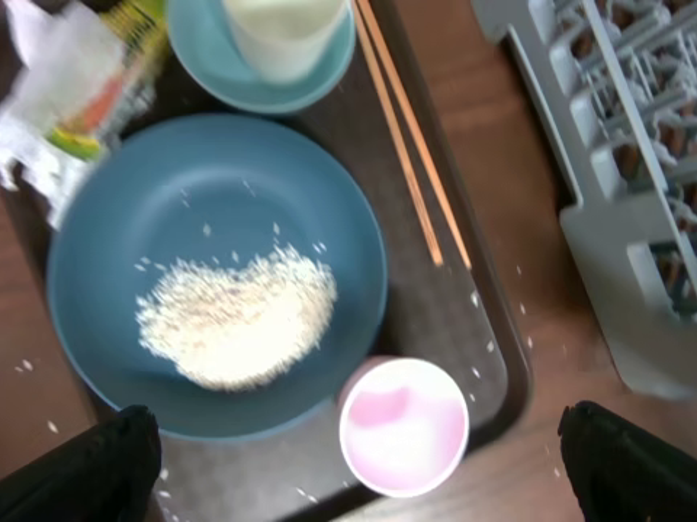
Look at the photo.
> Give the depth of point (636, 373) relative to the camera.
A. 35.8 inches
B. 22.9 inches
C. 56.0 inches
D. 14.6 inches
D.
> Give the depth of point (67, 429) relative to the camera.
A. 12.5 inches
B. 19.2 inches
A.
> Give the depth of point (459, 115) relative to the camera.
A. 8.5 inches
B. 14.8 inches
B.
